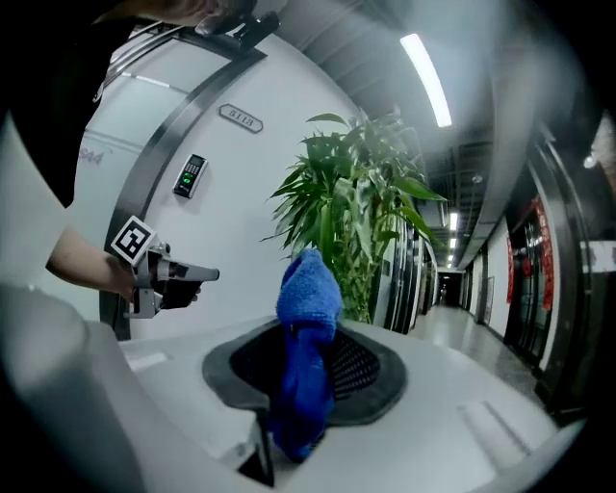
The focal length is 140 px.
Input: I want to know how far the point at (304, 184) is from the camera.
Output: 510 millimetres
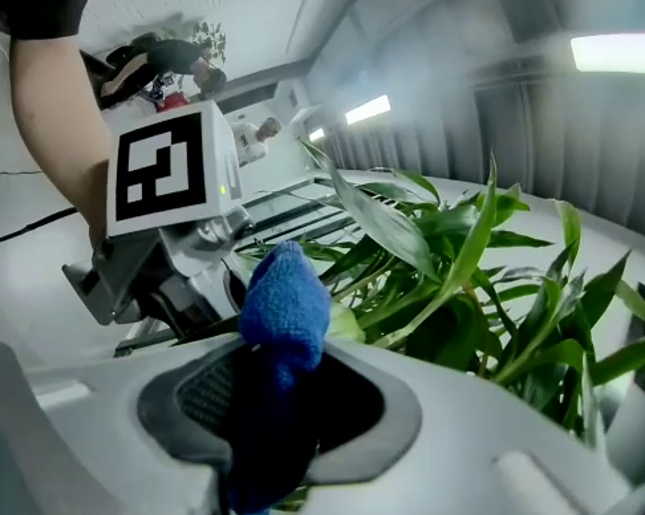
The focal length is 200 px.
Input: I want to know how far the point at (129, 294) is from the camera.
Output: 81 millimetres
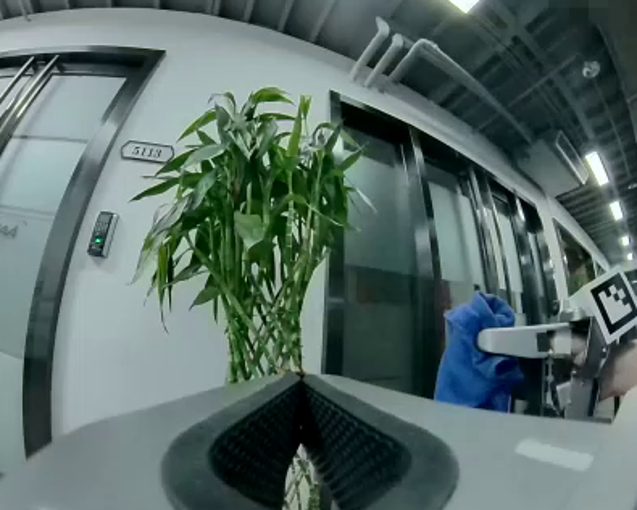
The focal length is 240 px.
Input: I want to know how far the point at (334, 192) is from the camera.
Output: 696 millimetres
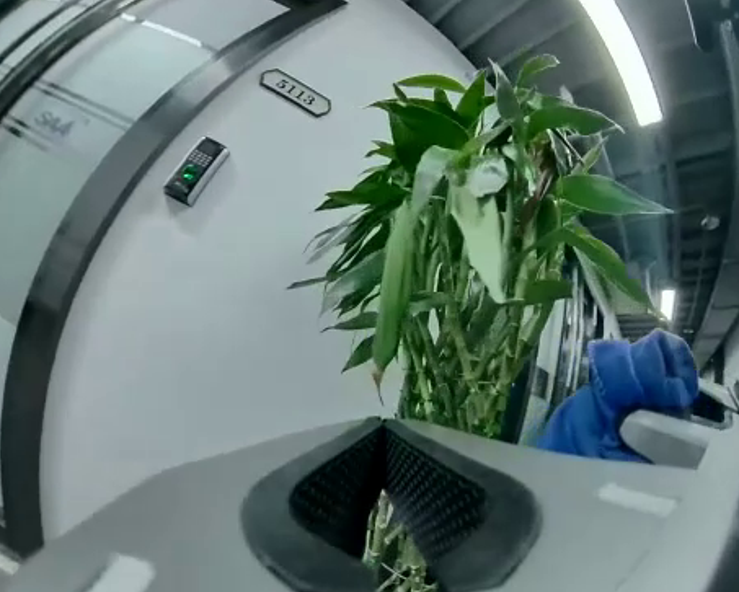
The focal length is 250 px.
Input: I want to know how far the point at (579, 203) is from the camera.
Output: 329 millimetres
